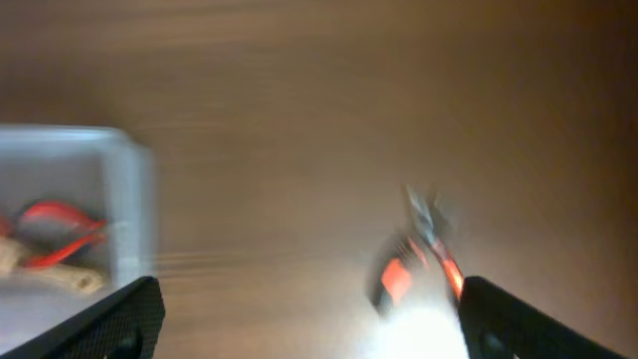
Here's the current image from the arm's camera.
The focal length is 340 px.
- lateral correction for the container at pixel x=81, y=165: 25.3 centimeters left
- forward gripper travel left to the container: 27.2 centimeters
